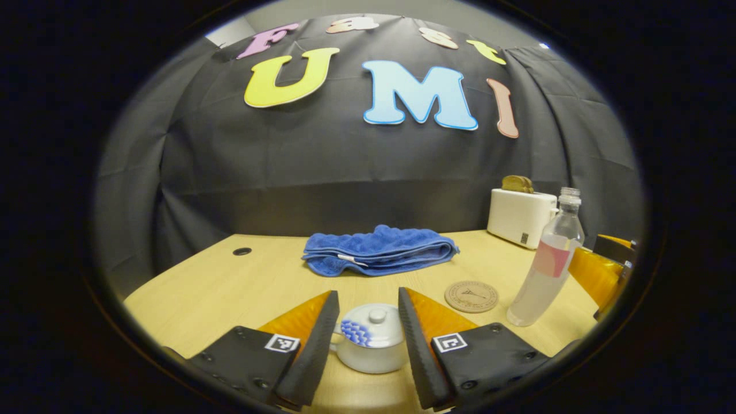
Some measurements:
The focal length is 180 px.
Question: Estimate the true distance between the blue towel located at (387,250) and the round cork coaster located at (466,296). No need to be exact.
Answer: 191 mm.

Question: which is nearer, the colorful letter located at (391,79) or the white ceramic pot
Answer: The white ceramic pot.

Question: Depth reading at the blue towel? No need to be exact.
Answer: 374 mm.

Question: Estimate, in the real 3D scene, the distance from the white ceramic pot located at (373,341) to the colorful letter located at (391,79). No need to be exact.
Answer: 689 mm.

